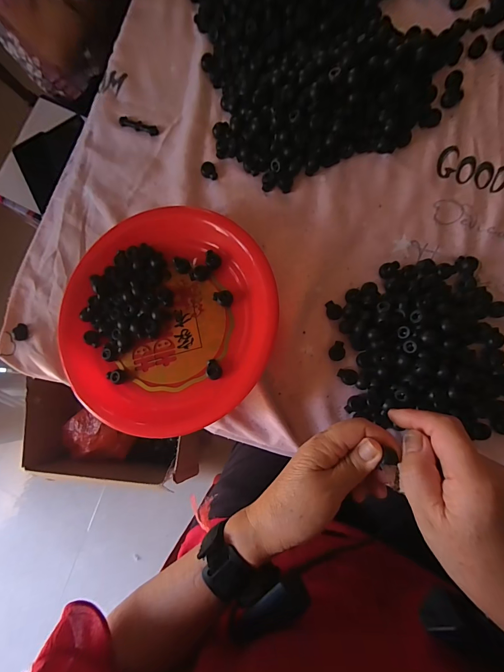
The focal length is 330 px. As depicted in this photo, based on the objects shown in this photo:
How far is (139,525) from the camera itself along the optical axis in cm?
81.0

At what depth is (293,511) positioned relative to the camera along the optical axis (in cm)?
24.5

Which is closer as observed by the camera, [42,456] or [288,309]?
[288,309]

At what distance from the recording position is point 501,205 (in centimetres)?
39.9

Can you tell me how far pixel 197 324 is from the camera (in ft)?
1.252

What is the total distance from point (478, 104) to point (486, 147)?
53 millimetres

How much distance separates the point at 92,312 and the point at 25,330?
99 millimetres

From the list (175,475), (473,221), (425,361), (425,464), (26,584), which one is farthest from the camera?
(26,584)

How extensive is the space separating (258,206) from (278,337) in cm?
16.5

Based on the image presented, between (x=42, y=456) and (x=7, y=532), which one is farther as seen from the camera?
(x=7, y=532)

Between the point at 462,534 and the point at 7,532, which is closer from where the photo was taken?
the point at 462,534

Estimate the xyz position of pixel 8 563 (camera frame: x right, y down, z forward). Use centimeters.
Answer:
(-67.3, 62.7, 82.4)

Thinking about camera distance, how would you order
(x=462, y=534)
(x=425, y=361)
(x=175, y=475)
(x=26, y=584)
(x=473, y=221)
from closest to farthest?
(x=462, y=534), (x=425, y=361), (x=473, y=221), (x=175, y=475), (x=26, y=584)

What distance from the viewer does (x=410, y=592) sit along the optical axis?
30.1cm

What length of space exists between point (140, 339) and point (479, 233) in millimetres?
405

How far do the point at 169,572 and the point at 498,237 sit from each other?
0.485 metres

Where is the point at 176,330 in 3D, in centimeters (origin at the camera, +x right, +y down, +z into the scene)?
(-8.9, -0.5, 38.3)

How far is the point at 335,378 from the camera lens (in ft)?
1.256

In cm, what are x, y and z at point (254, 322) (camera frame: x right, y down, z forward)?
(0.2, -1.3, 36.5)

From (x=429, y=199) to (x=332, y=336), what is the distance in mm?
193

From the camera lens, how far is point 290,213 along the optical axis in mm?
421

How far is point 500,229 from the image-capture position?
15.48 inches

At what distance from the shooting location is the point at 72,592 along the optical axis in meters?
0.790
